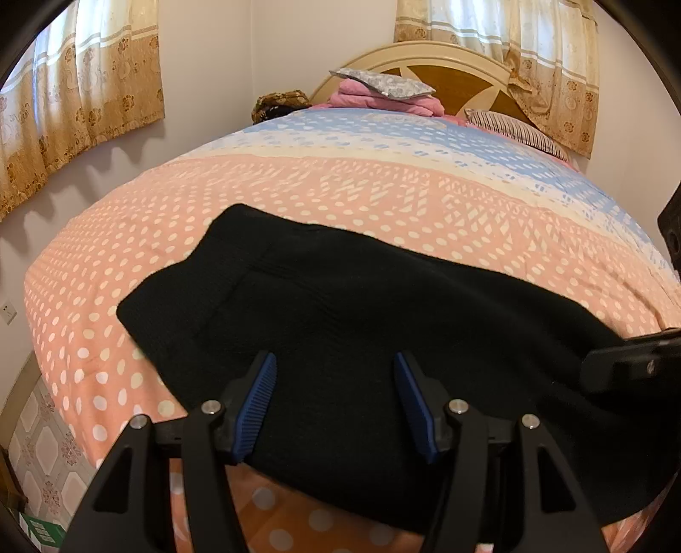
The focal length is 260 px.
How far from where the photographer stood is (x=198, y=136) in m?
1.151

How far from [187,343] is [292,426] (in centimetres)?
6.8

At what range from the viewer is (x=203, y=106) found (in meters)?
1.072

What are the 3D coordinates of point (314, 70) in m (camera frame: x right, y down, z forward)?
(-0.112, -1.391, 1.204)

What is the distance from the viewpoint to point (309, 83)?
1.268 m

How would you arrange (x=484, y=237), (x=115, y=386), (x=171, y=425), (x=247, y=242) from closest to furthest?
(x=171, y=425) < (x=115, y=386) < (x=247, y=242) < (x=484, y=237)

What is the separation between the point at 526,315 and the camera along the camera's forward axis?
0.129 metres

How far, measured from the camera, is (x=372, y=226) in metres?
0.197

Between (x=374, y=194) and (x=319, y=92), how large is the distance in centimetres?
157.2

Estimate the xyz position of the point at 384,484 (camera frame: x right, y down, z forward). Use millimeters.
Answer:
(19, 70, 76)

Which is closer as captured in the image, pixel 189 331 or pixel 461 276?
pixel 189 331

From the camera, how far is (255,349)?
11.5cm

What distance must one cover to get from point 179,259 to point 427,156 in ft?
1.240

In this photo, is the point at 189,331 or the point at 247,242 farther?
the point at 247,242

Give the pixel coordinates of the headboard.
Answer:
[447,72]

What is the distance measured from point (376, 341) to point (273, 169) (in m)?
0.270

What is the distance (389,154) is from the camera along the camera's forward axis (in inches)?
13.86

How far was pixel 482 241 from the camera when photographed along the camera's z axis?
0.189 metres
